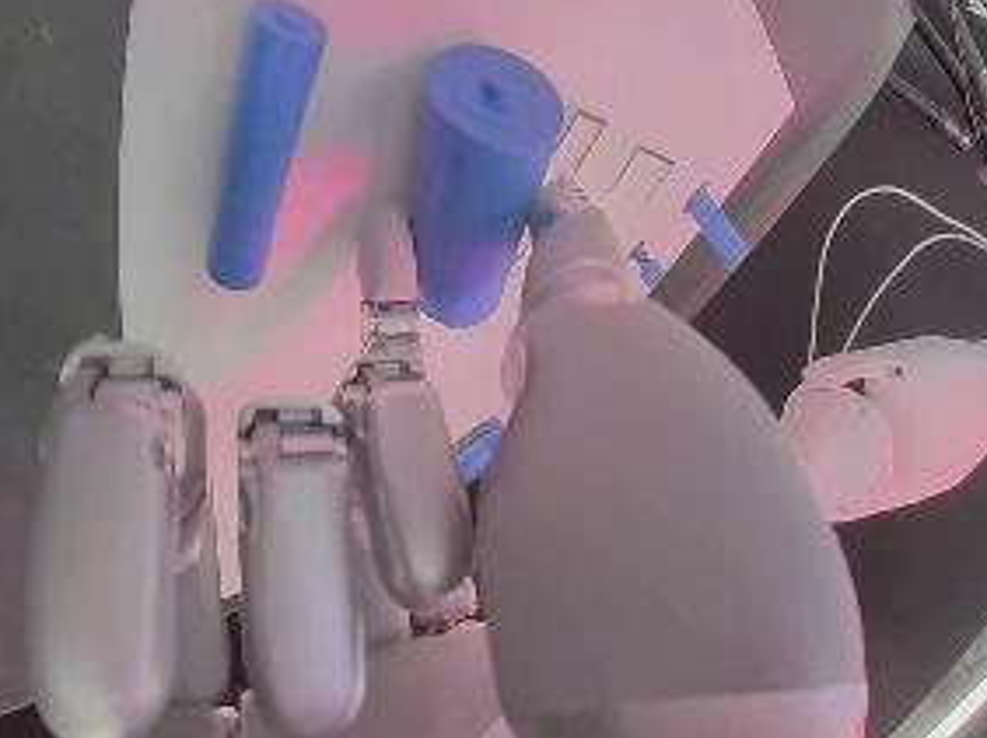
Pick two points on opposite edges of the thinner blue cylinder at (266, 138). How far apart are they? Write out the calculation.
Physical size ≈ 4.9 cm
Edges: (239, 286), (291, 4)
Apparent size = √((291 - 239)² + (286 - 4)²) = 287 px
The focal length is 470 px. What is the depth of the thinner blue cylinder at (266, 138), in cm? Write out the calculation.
Depth = focal length × physical size / apparent size = 470 × 4.9 / 287 = 8.0 cm
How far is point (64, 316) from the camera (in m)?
0.088
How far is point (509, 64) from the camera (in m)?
0.110
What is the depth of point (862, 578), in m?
0.766
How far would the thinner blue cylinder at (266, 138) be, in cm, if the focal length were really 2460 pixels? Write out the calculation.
Depth = focal length × physical size / apparent size = 2460 × 4.9 / 287 = 42.0 cm
